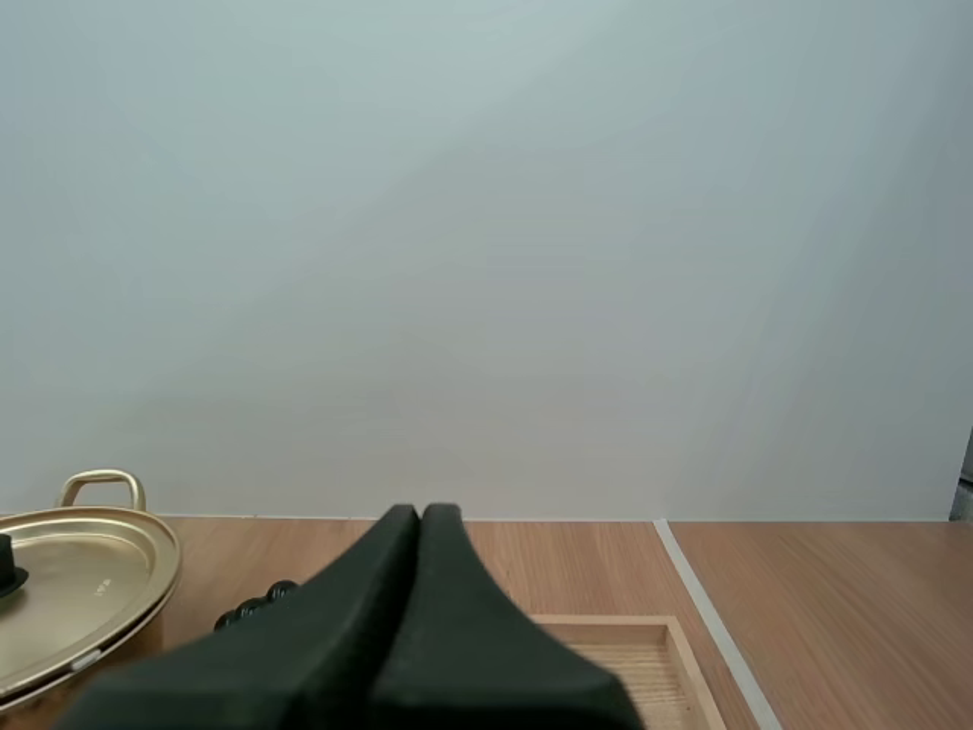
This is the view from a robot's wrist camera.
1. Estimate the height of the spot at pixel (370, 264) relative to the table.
Its height is 219 millimeters.
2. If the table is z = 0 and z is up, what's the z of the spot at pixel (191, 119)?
Its height is 321 millimeters.
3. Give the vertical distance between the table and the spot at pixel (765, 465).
Its height is 53 millimeters.
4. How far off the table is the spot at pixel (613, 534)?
Its height is 0 millimeters.
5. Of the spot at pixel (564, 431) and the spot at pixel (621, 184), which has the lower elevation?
The spot at pixel (564, 431) is lower.
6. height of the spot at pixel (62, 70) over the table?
It's 352 millimeters up.
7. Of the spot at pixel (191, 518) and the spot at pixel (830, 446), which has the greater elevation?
It's the spot at pixel (830, 446).
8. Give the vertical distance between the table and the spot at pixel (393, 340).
Its height is 159 millimeters.
